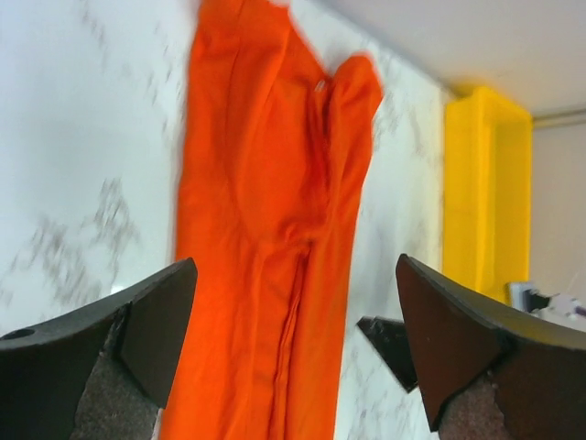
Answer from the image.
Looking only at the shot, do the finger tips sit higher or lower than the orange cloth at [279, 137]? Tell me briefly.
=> In the shot, the finger tips appear lower than the orange cloth at [279, 137].
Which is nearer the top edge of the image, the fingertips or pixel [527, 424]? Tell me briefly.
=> The fingertips are closer to the top edge than pixel [527, 424].
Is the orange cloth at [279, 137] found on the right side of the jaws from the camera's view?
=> no
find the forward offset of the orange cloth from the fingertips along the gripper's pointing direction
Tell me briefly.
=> Roughly 18.9 centimeters.
